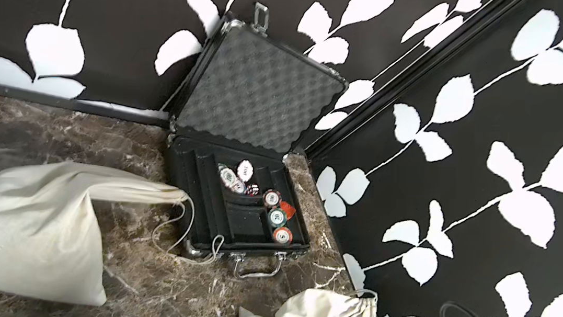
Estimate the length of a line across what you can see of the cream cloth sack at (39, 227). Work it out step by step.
True size ≈ 13.7 cm
Opposite edges: (26, 295), (53, 164)
Size in the image = √((53 − 26)² + (295 − 164)²) = 134 px
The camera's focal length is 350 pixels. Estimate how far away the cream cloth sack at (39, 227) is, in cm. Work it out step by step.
Distance from the camera = focal length × true size / size in the image = 350 × 13.7 / 134 = 35.8 cm
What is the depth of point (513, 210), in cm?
68.2
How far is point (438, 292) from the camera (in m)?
0.78
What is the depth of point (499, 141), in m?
0.70
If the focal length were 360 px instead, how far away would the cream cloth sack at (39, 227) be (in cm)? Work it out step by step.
Distance from the camera = focal length × true size / size in the image = 360 × 13.7 / 134 = 36.8 cm
